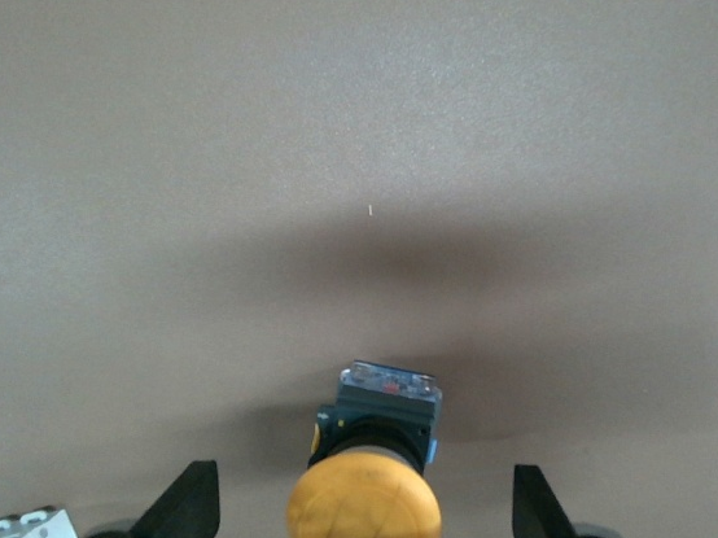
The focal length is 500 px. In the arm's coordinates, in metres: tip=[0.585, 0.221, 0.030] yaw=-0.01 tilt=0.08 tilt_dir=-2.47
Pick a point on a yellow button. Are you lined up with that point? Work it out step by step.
Yellow button: at (364, 514)
Spot straight below the gripper: (370, 477)
Gap right in the image ≈ 0.004 m
Gap up in the image ≈ 0.015 m, after correcting for the viewing angle (in raw pixels, the point is below the landing spot)
Image right, in the arm's axes = (cos(yaw), sin(yaw)) = (cos(-0.01), sin(-0.01)) = (1.000, -0.010)
Image up, in the arm's axes = (-sin(yaw), cos(yaw)) = (0.010, 1.000)
Move = gap right × image right + gap up × image up = 0.004 × (1.000, -0.010) + 0.015 × (0.010, 1.000) = (0.004, 0.015) m
Goal = tip + move = (0.585, 0.221) + (0.004, 0.015) = (0.589, 0.236) m
Distance to move = √(0.004² + 0.015²) = 0.016 m
Lined up (within 0.02 m)? 0.016 < 0.02, so yes
